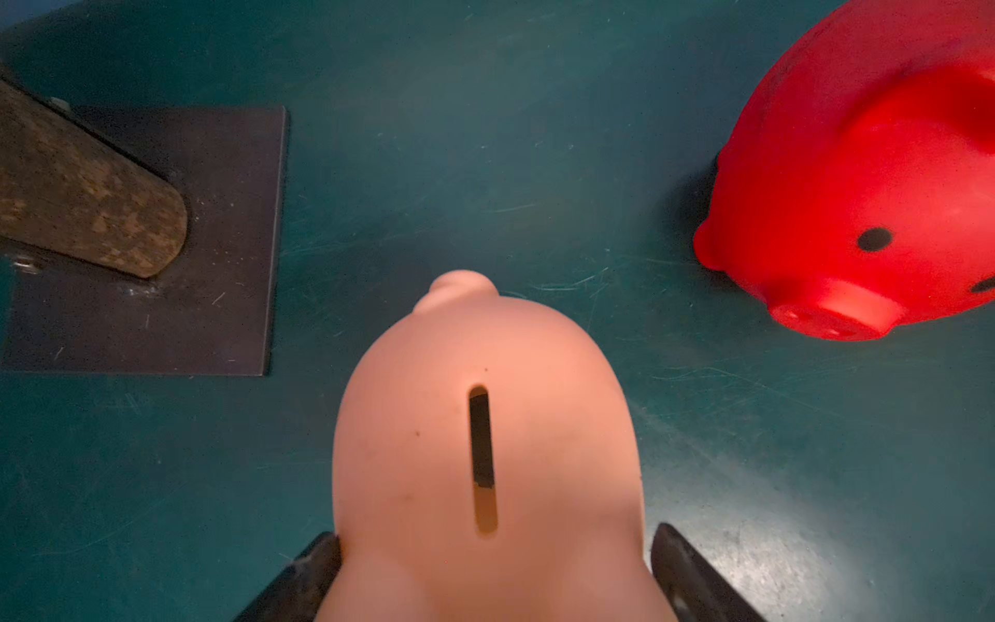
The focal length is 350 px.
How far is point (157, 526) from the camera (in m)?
0.177
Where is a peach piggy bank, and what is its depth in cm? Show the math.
Position in the image: (499, 407)
Opposite edges: (334, 446), (636, 446)
Span in pixels = 636 - 334 = 302 px
Actual span ≈ 8.1 cm
Distance from the camera = focal length · actual span / span in pixels = 350 · 8.1 / 302 = 9.4 cm
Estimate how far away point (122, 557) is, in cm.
17.5
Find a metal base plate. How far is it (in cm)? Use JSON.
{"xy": [91, 318], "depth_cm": 18.6}
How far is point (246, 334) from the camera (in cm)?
18.3
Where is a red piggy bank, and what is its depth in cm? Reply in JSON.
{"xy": [848, 227], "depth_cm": 11.2}
